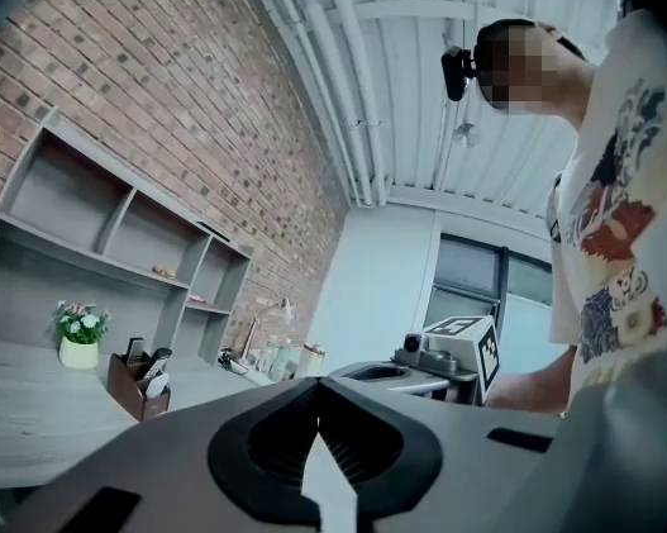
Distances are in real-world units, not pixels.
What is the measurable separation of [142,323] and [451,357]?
895 millimetres

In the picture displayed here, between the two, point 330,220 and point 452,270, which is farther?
point 452,270

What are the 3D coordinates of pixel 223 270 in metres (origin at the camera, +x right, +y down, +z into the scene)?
(-0.541, 0.011, 0.858)

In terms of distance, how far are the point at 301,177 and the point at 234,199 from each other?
25.38 inches

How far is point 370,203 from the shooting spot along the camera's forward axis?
7.253 ft

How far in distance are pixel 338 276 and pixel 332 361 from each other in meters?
0.953

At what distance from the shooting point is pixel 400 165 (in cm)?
204.2

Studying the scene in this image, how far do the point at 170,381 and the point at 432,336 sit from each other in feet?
2.524

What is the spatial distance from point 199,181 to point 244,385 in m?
0.885

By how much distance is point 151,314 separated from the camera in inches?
20.87

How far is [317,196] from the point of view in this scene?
1.626 m

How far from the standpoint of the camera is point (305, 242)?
63.29 inches

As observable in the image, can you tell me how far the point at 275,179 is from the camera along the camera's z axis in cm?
109.4

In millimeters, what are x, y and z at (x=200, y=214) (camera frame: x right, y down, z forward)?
(-556, -233, 699)

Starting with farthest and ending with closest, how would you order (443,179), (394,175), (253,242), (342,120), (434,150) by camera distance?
(394,175), (443,179), (434,150), (342,120), (253,242)

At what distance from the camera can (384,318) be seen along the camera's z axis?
1.933 meters

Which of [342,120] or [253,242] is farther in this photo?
[342,120]

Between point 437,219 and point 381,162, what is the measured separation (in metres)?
1.053

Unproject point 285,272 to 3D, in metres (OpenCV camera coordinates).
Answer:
(-0.362, 0.045, 1.413)

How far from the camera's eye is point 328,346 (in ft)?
6.408

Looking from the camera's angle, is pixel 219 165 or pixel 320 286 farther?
pixel 320 286

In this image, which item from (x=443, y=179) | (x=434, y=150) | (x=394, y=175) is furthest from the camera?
(x=394, y=175)

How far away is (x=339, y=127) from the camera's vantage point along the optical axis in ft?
4.659
